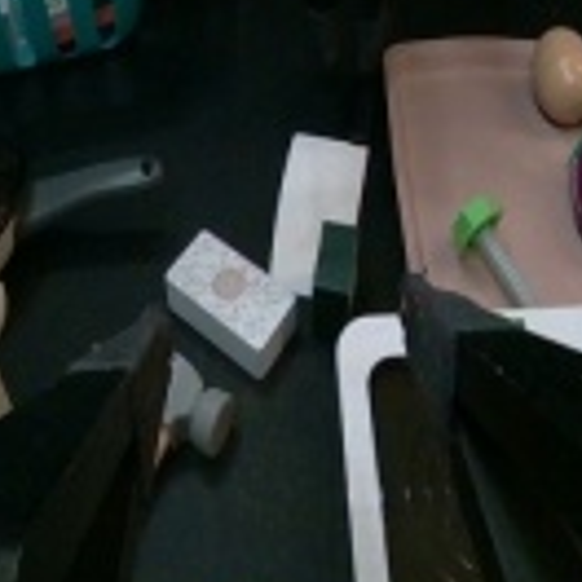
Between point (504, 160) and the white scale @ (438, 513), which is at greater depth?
point (504, 160)
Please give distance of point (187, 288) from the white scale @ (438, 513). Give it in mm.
159 millimetres
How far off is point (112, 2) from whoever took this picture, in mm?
490 millimetres
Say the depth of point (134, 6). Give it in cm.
50.6 centimetres
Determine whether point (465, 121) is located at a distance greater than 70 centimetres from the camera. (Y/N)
N
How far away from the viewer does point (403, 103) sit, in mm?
485 millimetres
